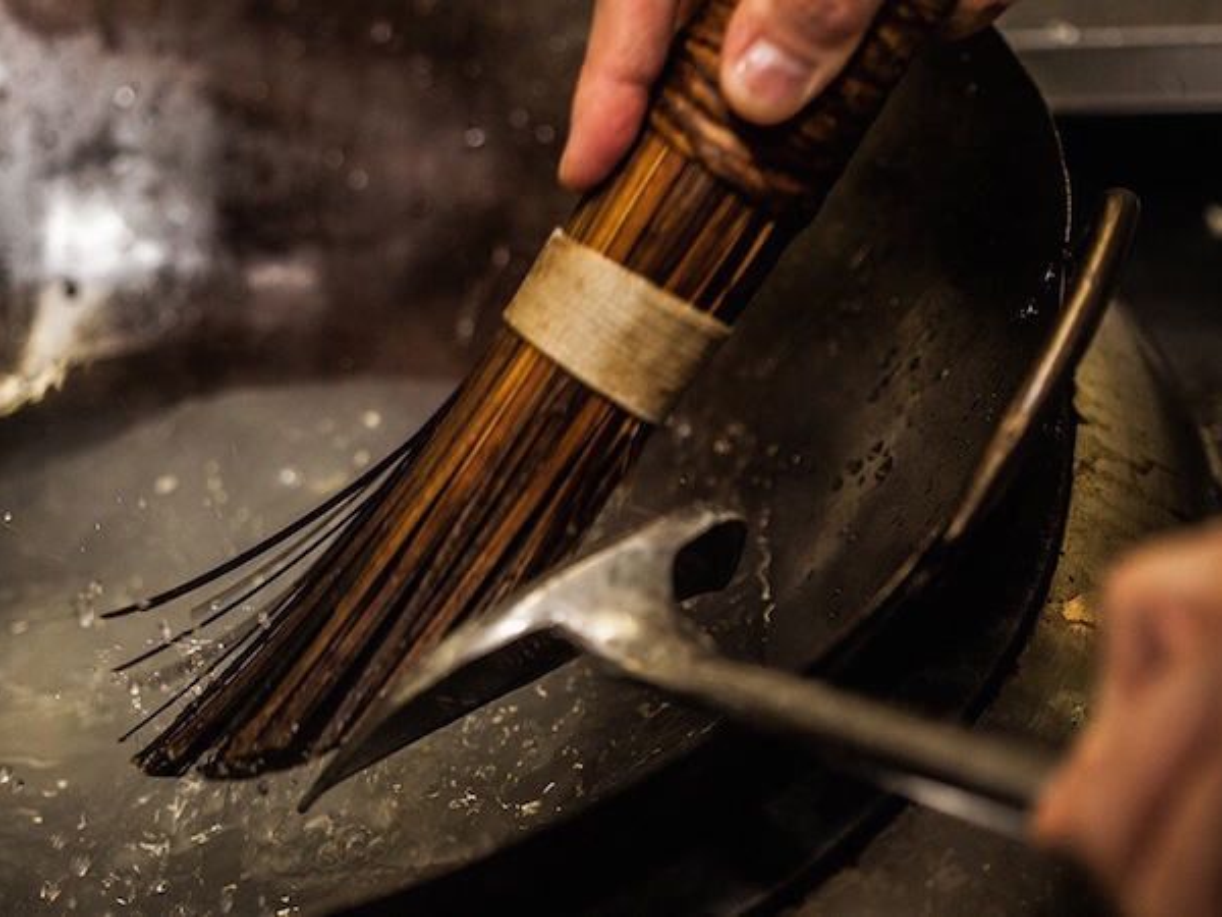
What depth would a depth sensor at the camera report for the spot at pixel x=697, y=111 (cm)? 49.8 centimetres
What depth would a depth sensor at the camera report for the wok spatula head at x=544, y=628 (cm)? 42.4 centimetres
What depth would a depth sensor at the camera report for the spot at pixel x=992, y=620 (cm)? 50.7 centimetres
